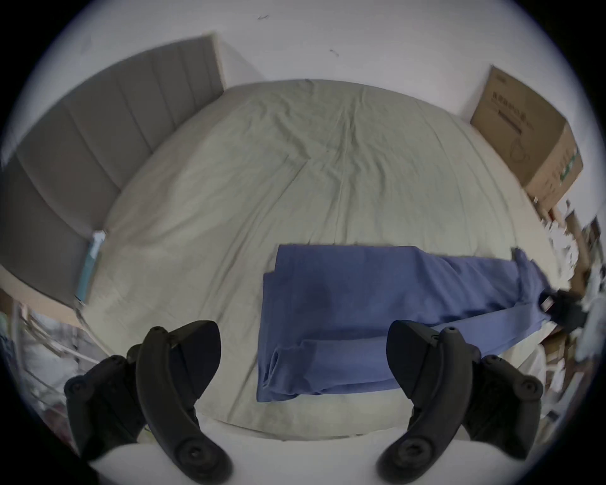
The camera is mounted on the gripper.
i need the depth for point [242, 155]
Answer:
about 0.306 meters
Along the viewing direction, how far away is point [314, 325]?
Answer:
about 0.170 meters
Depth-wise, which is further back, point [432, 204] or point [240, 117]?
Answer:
point [240, 117]
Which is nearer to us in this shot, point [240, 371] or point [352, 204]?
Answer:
point [240, 371]
